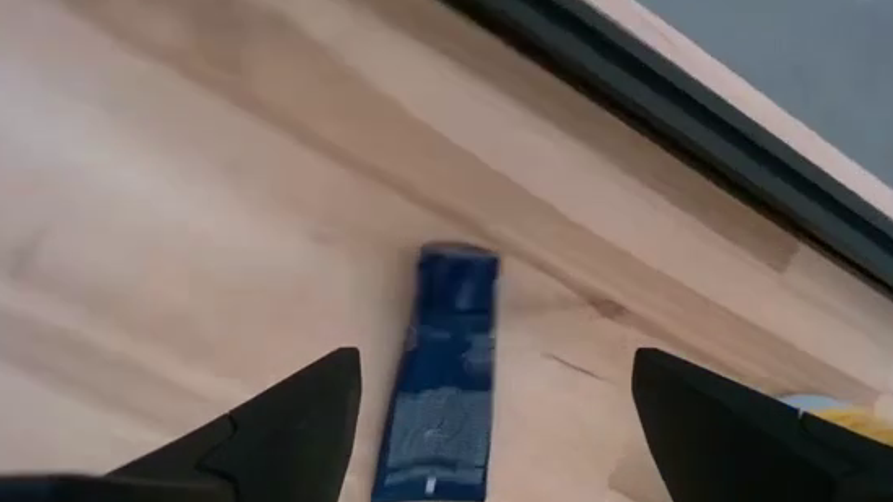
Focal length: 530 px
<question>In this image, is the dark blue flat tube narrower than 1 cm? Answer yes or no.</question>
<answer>no</answer>
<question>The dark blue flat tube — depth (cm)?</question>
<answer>18.1</answer>
